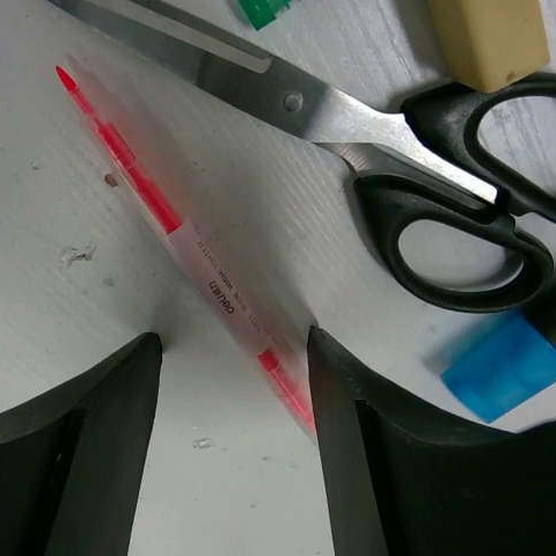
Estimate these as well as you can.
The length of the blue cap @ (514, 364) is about 3.2 centimeters.
